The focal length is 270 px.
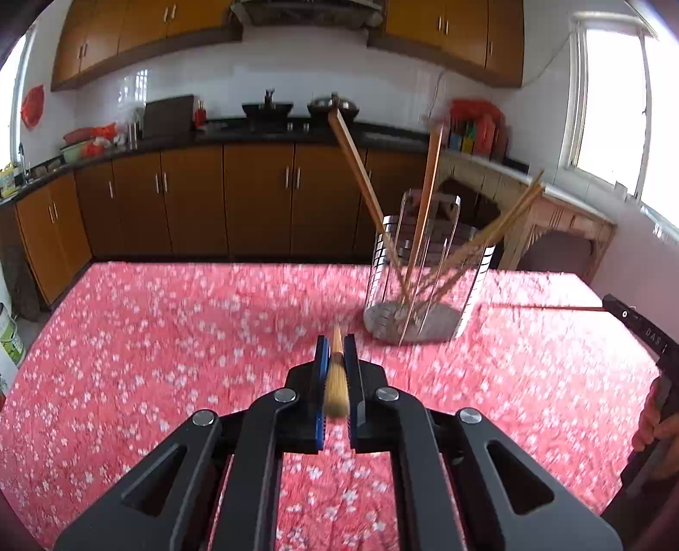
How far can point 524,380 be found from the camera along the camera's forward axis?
0.259 meters

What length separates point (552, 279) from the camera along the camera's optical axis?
518mm

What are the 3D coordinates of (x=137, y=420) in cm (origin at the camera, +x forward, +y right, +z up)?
(16.6, -18.9, -13.5)

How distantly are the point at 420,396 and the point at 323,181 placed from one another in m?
1.251

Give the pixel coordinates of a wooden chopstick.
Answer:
[337, 384]

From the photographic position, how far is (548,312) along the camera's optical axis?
395mm

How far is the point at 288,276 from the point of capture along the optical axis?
39.6cm

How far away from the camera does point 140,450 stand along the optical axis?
5.63 inches

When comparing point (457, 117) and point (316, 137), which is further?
point (457, 117)

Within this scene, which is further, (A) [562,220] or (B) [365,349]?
(A) [562,220]

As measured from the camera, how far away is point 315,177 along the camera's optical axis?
1304mm

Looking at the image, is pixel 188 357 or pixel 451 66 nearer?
pixel 188 357

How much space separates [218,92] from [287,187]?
97.6 cm

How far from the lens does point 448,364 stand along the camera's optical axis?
28.2 cm

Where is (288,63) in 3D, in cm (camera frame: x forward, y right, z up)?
(133.5, -33.7, 142.7)

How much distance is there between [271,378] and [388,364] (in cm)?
12.5

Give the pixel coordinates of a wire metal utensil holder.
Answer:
(424,290)

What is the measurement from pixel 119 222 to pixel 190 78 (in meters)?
1.098

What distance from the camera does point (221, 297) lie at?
13.20 inches

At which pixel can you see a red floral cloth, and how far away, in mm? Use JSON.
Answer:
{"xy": [166, 341], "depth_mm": 255}
